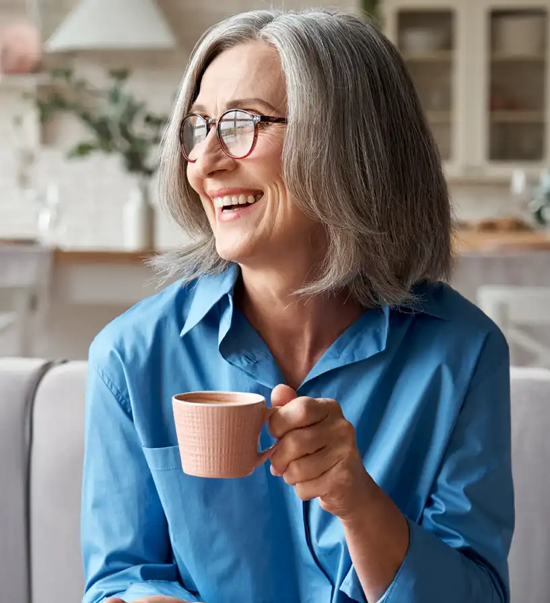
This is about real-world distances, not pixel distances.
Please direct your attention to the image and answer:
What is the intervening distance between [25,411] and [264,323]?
1.38 ft

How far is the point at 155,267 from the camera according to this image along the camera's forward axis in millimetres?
1256

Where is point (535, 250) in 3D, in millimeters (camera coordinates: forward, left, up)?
(2697, -826, 162)

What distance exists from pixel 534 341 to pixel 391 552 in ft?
5.42

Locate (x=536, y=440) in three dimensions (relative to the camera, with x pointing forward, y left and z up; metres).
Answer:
(1.22, -0.38, -0.20)

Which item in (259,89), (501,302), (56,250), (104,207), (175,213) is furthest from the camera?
(104,207)

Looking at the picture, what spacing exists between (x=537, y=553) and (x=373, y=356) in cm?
42

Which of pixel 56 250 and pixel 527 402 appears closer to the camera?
pixel 527 402

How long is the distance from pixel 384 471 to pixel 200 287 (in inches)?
13.7

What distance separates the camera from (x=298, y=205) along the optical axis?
101cm

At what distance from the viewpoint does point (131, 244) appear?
11.2ft

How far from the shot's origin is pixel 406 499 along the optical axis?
1057 millimetres

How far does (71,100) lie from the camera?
568 cm

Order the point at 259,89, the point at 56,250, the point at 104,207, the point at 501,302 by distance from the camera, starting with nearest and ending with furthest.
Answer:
the point at 259,89
the point at 501,302
the point at 56,250
the point at 104,207

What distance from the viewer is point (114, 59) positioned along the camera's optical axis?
566cm

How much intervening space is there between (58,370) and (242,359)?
1.28 feet

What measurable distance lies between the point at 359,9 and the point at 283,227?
4.86m

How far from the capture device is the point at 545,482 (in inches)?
48.1

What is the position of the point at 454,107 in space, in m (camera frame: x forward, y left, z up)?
(5.56, -1.17, 1.27)

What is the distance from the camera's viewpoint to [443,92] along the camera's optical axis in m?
5.58

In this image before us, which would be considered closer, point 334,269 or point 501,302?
point 334,269

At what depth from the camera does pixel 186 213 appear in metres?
1.19
